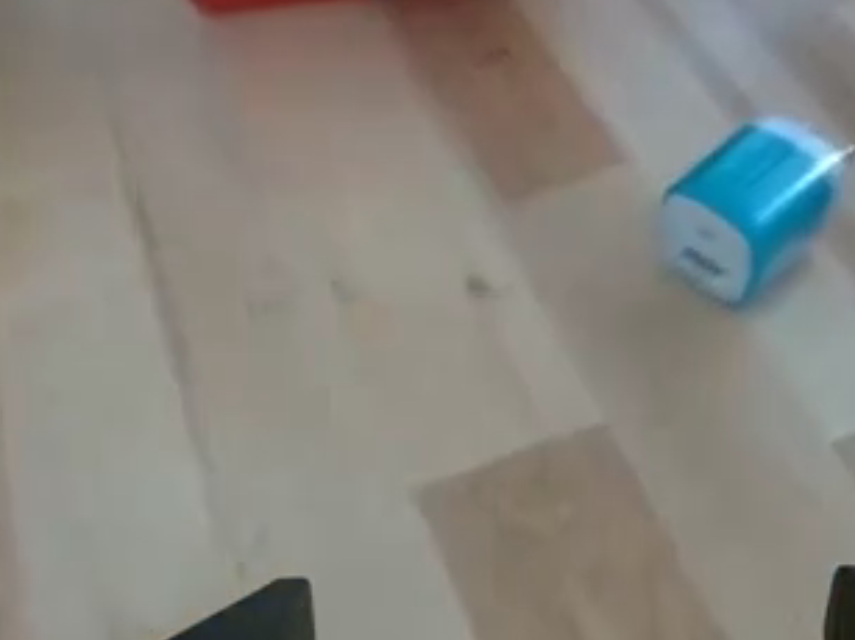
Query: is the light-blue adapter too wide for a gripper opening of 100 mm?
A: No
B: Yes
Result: A
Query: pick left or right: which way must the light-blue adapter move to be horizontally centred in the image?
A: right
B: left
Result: B
